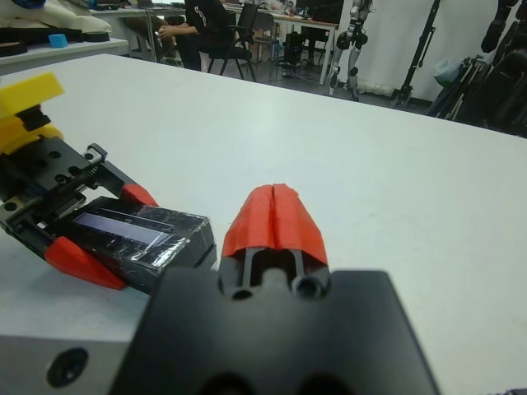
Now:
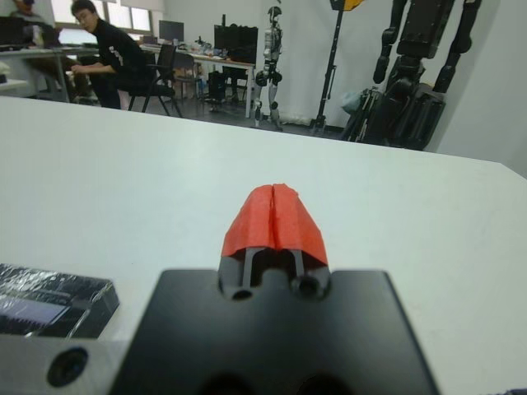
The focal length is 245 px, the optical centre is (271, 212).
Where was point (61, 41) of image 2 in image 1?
[152, 1]
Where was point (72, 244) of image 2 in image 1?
[169, 185]
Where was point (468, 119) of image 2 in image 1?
out of view
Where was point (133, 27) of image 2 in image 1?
out of view
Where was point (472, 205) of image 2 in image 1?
out of view
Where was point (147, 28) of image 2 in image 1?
out of view
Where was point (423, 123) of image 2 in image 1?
out of view
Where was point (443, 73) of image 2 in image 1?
out of view
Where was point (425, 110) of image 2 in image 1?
out of view
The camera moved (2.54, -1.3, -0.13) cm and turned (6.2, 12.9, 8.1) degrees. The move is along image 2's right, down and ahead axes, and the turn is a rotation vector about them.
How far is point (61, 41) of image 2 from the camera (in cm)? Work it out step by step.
Match in image 1: (152, 1)
Lens distortion: too large to triangulate
Depth by eye ≈ 293.7 cm
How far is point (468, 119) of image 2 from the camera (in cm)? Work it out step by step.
Match in image 1: out of view, so can't triangulate
Depth by eye ≈ 224.6 cm
